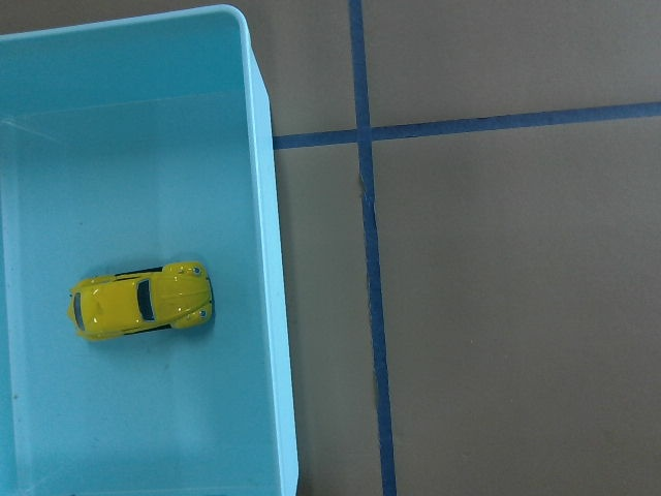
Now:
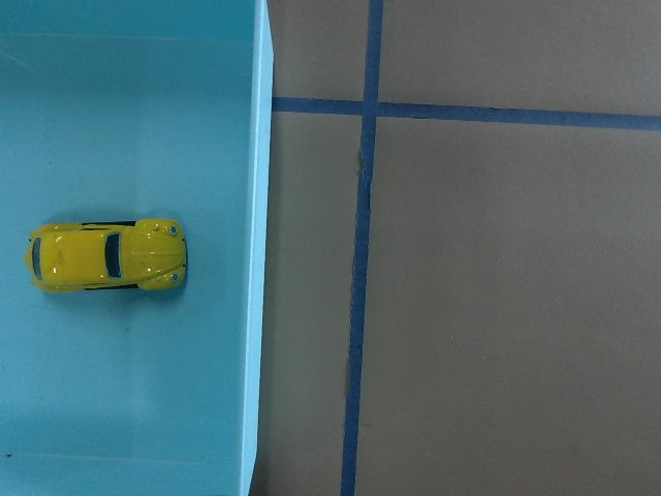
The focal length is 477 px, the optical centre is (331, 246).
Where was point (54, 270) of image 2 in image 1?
[94, 320]
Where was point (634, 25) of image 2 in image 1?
[607, 20]
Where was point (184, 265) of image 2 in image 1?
[210, 301]
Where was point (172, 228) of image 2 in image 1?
[196, 269]
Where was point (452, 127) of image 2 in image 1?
[444, 141]
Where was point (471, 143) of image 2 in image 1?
[464, 153]
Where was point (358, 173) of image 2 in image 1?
[361, 195]
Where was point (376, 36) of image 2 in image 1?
[361, 68]
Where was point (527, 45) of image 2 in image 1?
[505, 55]
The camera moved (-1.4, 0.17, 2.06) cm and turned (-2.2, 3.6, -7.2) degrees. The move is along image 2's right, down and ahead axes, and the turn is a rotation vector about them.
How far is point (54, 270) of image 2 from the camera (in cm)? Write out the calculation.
Match in image 1: (94, 320)
Lens distortion: small
With the camera's turn undone = (94, 320) rotated by (2.2, -3.6, 7.2) degrees = (50, 271)
Shift in x = 50 - 54 = -4 px, too small to triangulate
Depth ≈ 31.0 cm
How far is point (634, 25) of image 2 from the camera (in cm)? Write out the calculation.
Match in image 1: (607, 20)
Lens distortion: small
With the camera's turn undone = (607, 20) rotated by (2.2, -3.6, 7.2) degrees = (599, 40)
Shift in x = 599 - 634 = -35 px
Pixels from centre = 599 - 331 = 268 px
Depth = (focal length × move right - pixels from centre × move ahead) / shift = (477 × (-1.4) - 268 × 2.06) / (-35) = (-667.8 - 552.08) / (-35) = -1219.88 / (-35) = 34.9 cm
